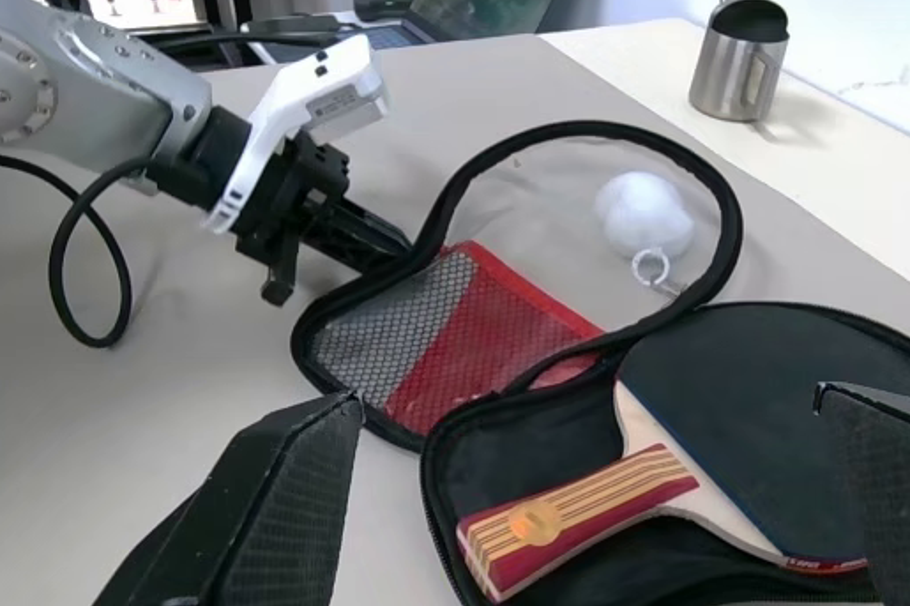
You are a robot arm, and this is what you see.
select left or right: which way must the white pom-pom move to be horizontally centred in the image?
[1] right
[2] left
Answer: 2
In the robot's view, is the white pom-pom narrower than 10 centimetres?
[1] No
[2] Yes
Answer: 2
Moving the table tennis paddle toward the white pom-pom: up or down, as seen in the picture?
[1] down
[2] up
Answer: 2
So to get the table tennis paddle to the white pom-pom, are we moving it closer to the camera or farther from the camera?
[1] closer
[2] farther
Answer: 2
